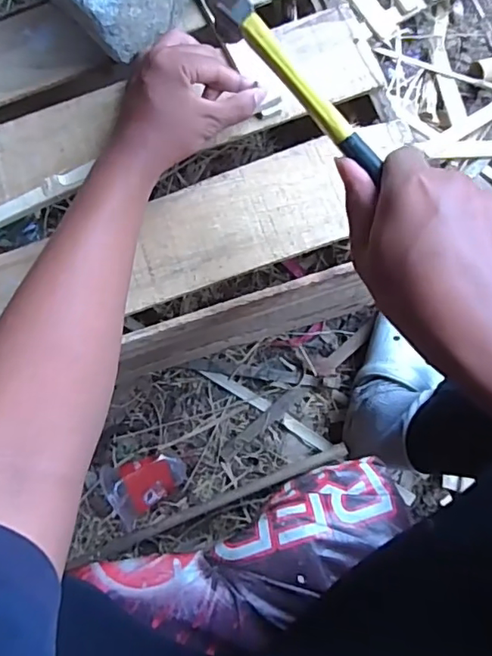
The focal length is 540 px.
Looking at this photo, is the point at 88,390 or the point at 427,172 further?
the point at 88,390

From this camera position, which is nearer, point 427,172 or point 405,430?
point 427,172

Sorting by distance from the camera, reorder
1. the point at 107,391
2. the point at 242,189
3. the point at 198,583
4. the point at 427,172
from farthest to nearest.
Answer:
the point at 198,583 > the point at 242,189 > the point at 107,391 > the point at 427,172

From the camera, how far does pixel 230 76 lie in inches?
16.72

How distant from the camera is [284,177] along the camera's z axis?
1.516 feet

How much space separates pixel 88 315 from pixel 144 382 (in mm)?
449

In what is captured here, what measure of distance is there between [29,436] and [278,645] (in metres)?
0.346

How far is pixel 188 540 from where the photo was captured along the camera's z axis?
2.571ft

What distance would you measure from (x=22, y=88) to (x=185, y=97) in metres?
0.190

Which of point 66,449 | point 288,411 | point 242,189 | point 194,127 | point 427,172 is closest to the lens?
point 427,172

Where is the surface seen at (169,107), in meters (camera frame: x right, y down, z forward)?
(-0.060, -0.172, 0.403)

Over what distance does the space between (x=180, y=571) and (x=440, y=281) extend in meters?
0.401

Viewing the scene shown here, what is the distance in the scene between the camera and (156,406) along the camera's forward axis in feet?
2.601

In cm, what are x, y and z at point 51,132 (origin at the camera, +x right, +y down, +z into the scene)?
(-18.1, -18.2, 47.5)

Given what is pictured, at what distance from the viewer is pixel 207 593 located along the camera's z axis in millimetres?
540

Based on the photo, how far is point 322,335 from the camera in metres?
0.799

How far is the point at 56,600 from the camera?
287mm

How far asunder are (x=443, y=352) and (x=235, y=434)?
549mm

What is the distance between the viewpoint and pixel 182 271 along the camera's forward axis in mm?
458

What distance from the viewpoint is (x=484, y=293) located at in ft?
0.911

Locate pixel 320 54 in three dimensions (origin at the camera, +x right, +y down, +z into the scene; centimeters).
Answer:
(6.7, -24.8, 47.0)

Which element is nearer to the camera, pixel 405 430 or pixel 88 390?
pixel 88 390

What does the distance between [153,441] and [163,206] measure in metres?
0.425
